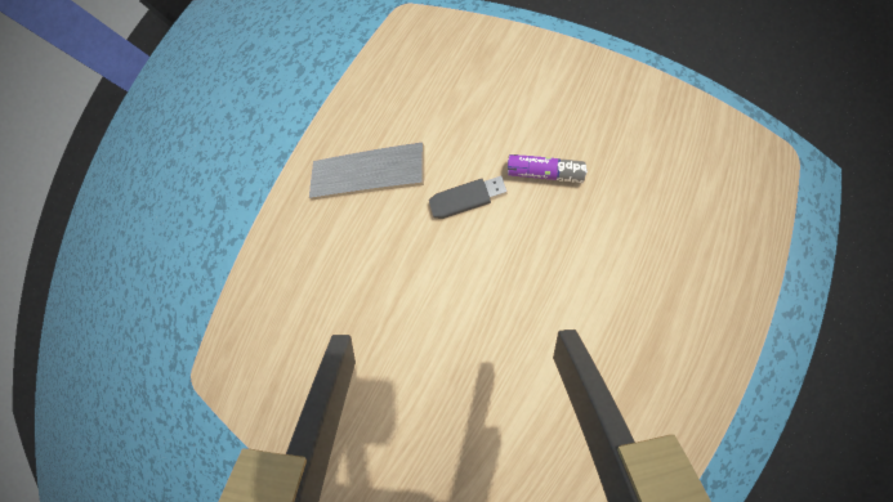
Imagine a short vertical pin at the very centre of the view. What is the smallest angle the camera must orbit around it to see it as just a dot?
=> ~18°.
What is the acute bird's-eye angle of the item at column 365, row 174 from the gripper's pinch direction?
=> ~1°.
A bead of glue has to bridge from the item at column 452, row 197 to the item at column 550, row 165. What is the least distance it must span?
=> ~0.4 cm.
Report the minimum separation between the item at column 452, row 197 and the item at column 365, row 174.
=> ~1.3 cm.
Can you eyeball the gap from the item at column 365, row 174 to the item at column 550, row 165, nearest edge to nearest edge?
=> ~5.8 cm.
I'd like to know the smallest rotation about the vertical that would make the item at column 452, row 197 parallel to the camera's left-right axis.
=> ~15°.
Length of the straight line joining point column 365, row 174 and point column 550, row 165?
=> ~13.0 cm.
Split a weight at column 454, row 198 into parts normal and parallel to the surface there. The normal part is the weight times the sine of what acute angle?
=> ~90°.
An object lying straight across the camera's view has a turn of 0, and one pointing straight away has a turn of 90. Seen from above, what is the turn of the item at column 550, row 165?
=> ~9°.
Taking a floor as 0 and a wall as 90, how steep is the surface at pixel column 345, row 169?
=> ~0°.
